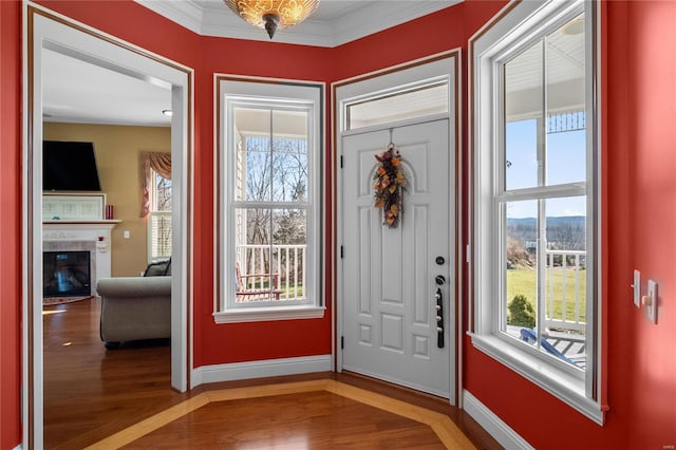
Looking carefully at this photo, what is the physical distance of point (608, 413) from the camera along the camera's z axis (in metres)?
1.64

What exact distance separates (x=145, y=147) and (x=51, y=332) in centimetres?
365

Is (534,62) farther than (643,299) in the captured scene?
Yes

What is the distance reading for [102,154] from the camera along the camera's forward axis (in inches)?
289

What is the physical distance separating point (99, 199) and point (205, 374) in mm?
5287

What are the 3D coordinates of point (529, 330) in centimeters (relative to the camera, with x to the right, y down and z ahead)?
(110, 61, 238)

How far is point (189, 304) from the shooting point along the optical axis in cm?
334

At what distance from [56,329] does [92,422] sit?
10.1ft

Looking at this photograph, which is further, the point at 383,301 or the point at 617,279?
the point at 383,301

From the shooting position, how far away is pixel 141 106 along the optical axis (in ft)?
20.8

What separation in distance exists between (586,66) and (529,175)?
0.74 metres

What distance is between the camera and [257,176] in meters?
3.71

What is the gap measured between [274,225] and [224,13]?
1.81 meters

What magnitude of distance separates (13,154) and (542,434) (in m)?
3.09

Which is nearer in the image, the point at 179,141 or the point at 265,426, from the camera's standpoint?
the point at 265,426

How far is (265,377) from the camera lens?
3.56 meters

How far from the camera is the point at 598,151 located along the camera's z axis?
166cm

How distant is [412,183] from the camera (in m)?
3.26

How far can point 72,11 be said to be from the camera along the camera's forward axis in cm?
250

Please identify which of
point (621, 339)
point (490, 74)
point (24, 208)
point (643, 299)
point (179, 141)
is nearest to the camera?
point (643, 299)

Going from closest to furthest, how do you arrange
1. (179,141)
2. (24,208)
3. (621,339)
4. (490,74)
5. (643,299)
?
(643,299) → (621,339) → (24,208) → (490,74) → (179,141)

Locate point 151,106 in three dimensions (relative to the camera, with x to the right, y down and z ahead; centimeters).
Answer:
(-287, -183, 634)

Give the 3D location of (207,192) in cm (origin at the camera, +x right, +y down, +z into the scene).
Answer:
(-109, -27, 344)
